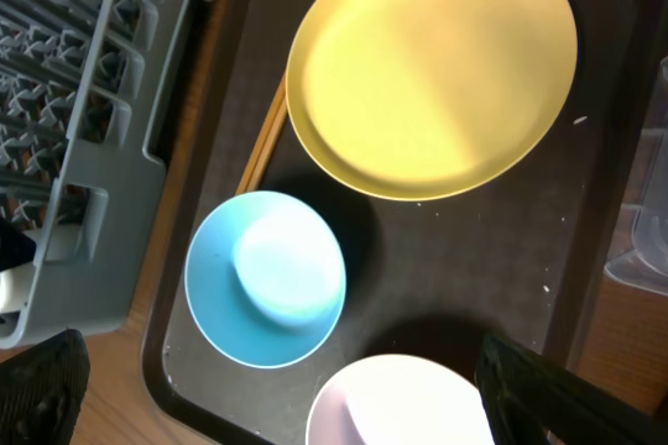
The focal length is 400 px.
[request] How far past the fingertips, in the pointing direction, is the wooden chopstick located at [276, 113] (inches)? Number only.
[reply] 10
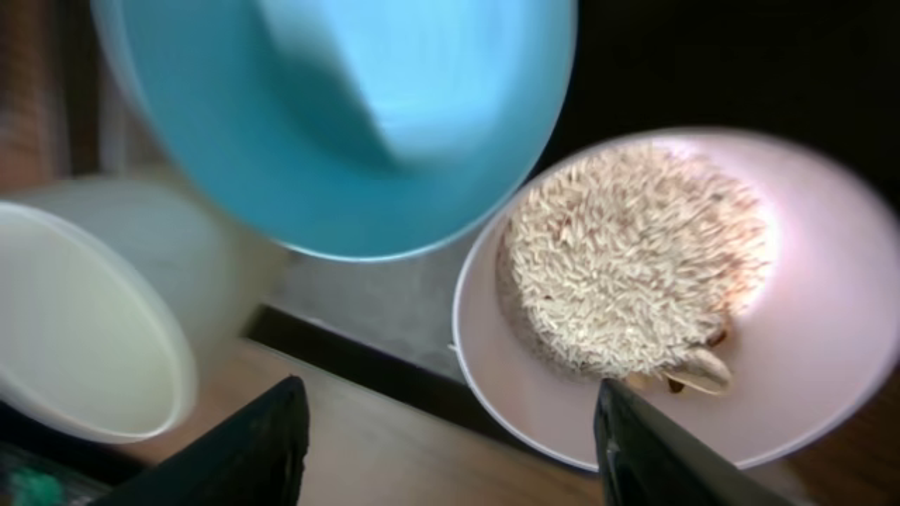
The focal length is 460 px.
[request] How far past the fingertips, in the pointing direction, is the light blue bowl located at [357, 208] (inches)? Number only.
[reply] 3
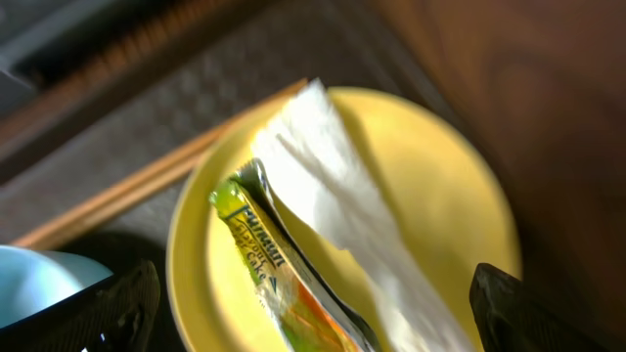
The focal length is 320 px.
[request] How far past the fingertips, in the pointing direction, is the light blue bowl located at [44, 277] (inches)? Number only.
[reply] 3
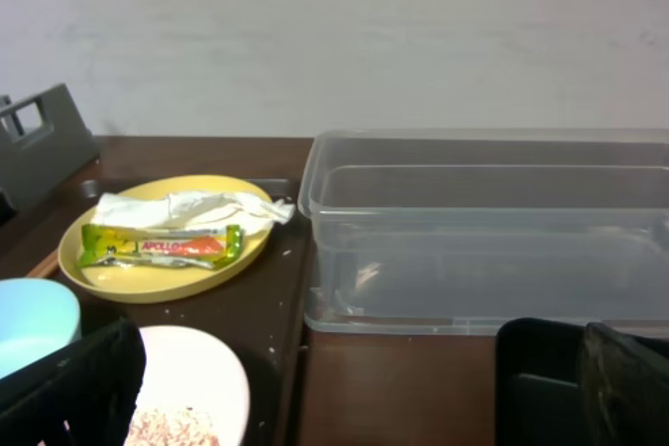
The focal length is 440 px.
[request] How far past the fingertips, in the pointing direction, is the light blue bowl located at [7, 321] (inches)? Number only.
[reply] 6
